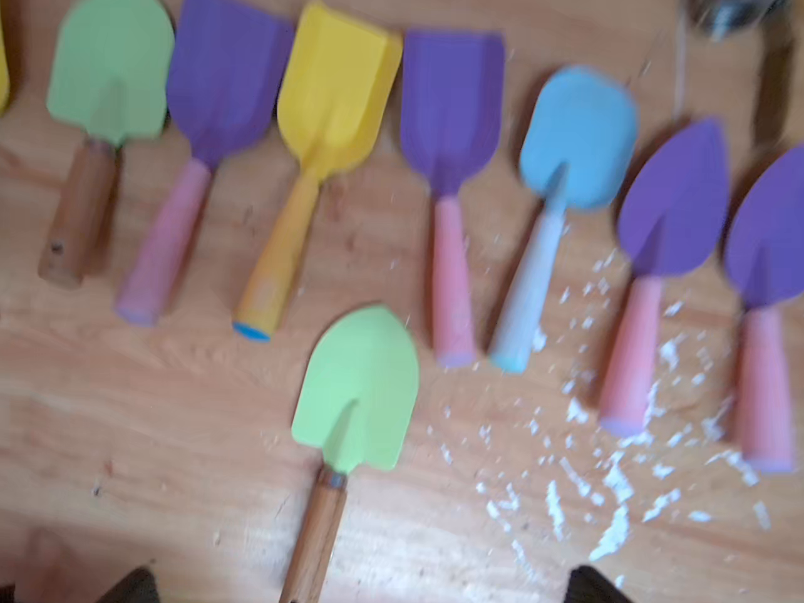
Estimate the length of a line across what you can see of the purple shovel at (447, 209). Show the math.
True size ≈ 20.5 cm
Edges: (441, 365), (455, 31)
Size in the image = √((455 - 441)² + (365 - 31)²) = 334 px
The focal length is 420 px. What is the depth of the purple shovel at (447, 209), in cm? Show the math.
Depth = focal length × true size / size in the image = 420 × 20.5 / 334 = 25.8 cm
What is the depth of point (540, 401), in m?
0.292
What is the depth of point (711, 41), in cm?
31.0
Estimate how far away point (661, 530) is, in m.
0.295
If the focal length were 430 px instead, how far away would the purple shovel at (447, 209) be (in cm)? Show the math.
Depth = focal length × true size / size in the image = 430 × 20.5 / 334 = 26.4 cm
